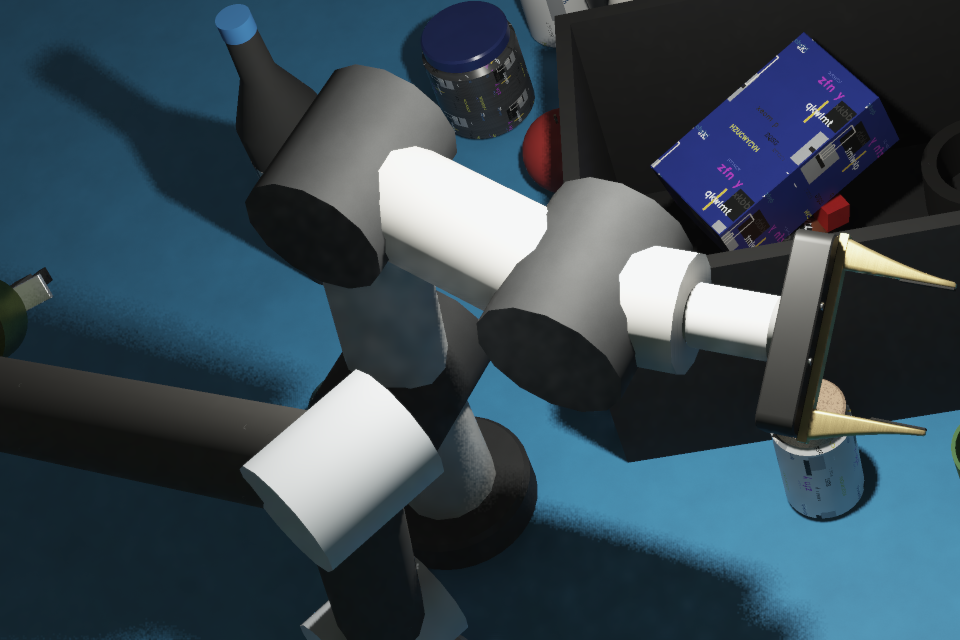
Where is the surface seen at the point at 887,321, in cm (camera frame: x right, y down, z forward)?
(30.4, 0.1, 155.4)

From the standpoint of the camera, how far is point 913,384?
1614 mm

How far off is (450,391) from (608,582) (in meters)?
0.209

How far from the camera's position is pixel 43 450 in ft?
4.428

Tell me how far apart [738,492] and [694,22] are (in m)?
0.386

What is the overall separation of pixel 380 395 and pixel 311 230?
0.179m

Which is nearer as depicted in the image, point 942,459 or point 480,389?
point 942,459

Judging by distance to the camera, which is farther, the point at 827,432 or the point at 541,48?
the point at 541,48

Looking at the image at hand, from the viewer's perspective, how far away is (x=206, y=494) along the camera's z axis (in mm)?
1282

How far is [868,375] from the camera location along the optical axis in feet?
5.264

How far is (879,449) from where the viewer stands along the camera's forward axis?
1.636 m

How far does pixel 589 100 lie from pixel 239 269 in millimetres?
393

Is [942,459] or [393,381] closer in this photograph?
[393,381]

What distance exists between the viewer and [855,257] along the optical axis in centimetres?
125.2

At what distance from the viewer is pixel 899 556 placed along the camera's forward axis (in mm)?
1572

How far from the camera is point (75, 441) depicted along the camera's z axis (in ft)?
4.341

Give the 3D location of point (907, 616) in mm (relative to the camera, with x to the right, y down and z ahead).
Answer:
(316, 219, 1538)
